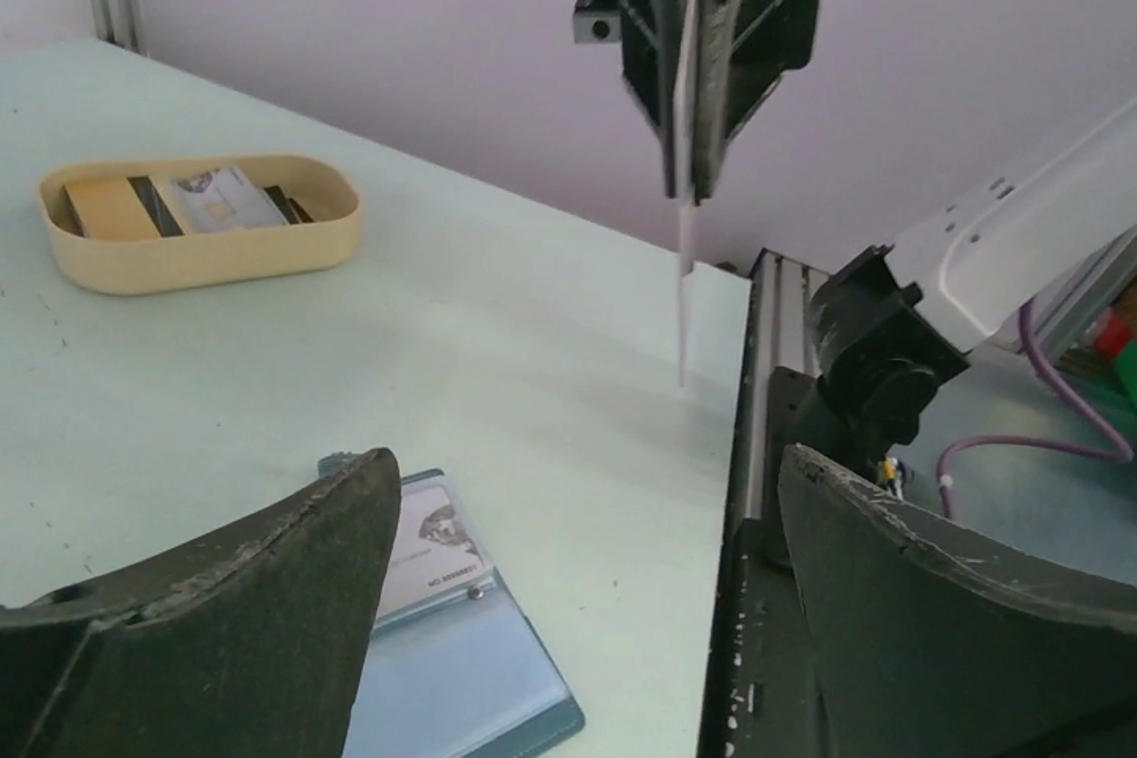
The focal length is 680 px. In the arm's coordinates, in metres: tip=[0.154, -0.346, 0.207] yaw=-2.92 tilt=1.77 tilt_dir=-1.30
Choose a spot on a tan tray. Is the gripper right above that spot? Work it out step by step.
Tan tray: pixel (185, 261)
Where the gripper would land: below the image
Offset right in the image ≈ -0.220 m
Offset up in the image ≈ 0.270 m
Image right, in the arm's axes = (cos(yaw), sin(yaw)) = (cos(-2.92), sin(-2.92)) = (-0.976, -0.220)
Image up, in the arm's axes = (-sin(yaw), cos(yaw)) = (0.220, -0.976)
Move = offset right × image right + offset up × image up = -0.220 × (-0.976, -0.220) + 0.270 × (0.220, -0.976) = (0.274, -0.215) m
New position = tip + move = (0.154, -0.346) + (0.274, -0.215) = (0.428, -0.561) m
Distance to move = √(0.274² + (-0.215)²) = 0.348 m
Lined up (within 0.02 m)? 0.348 ≥ 0.02, so no
